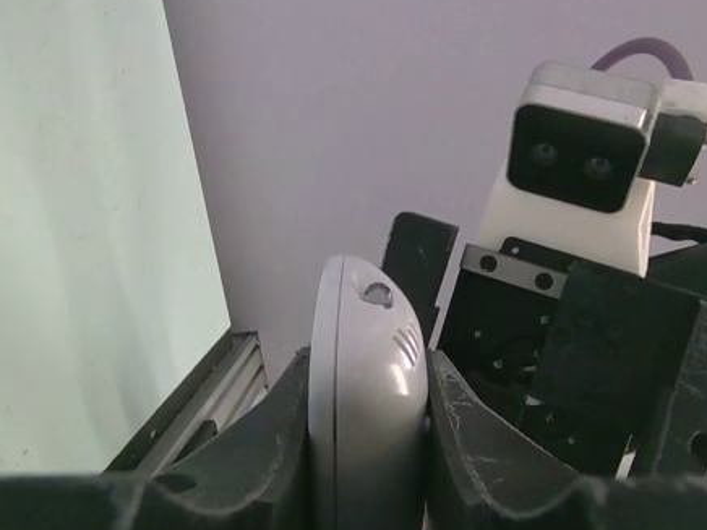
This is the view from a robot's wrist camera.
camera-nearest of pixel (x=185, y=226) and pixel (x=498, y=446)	Pixel (x=498, y=446)
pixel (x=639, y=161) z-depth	19.4 cm
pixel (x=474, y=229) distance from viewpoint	78.1 cm
